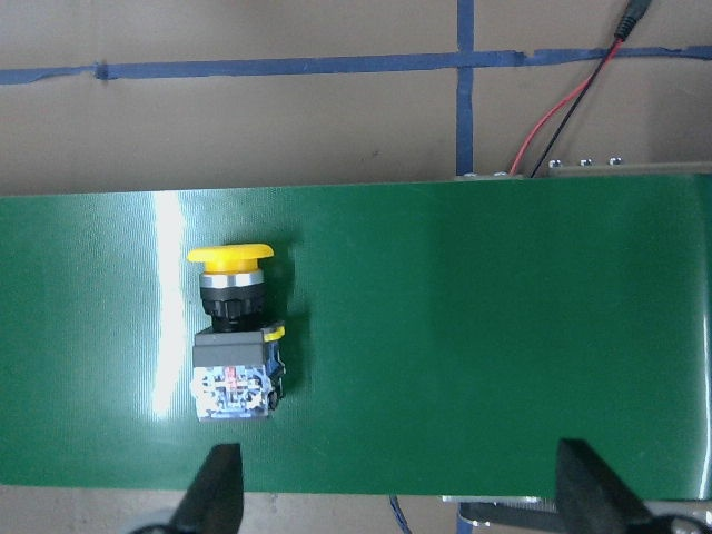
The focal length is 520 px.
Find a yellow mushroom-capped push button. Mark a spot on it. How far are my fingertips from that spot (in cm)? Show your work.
Where the fingertips would meet: pixel (396, 453), depth ≈ 16.0 cm
Yellow mushroom-capped push button: pixel (230, 258), depth ≈ 24.1 cm
Ahead = object depth - fingertip depth = 24.1 - 16.0 = 8.1 cm
Right of the fingertips ≈ -7.1 cm
Down from the fingertips ≈ -6.2 cm
Total distance = √(ahead² + right² + down²) = √(8.1² + (-7.1)² + (-6.2)²) = 12.4 cm
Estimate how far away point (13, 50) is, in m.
0.348
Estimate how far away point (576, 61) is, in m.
0.315
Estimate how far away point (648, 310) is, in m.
0.245
